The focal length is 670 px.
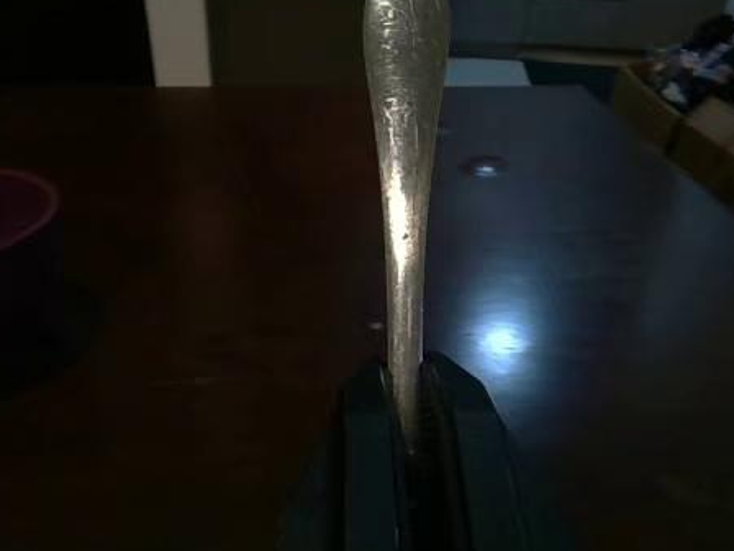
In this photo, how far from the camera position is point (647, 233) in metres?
0.439

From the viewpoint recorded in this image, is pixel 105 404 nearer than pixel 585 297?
Yes

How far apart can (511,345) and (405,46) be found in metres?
0.245

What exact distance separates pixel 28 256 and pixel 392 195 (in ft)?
0.760

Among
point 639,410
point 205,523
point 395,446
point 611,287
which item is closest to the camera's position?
point 395,446

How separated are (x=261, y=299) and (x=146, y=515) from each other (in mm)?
142

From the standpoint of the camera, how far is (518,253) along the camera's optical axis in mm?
416

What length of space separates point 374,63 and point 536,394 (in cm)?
22.8

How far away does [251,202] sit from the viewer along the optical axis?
45.5 cm

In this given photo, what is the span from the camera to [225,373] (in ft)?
1.011

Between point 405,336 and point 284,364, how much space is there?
0.214 metres

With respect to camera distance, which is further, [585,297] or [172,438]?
[585,297]

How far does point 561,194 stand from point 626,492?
0.259 m

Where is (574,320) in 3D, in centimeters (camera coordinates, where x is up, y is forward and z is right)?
(-2.4, 36.1, 10.9)

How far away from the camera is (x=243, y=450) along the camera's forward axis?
27.1cm

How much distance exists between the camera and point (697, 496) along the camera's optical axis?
26.7cm

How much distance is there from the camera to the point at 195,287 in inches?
14.45

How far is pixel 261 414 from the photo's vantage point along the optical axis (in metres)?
0.288

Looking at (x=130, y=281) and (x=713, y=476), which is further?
(x=130, y=281)

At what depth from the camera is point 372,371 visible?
0.322 feet

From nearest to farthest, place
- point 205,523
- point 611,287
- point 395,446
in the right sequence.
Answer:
1. point 395,446
2. point 205,523
3. point 611,287

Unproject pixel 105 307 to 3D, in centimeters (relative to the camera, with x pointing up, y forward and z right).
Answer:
(-1.7, 34.7, -13.9)

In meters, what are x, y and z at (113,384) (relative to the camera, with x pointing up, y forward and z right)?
(-0.050, 0.298, -0.116)
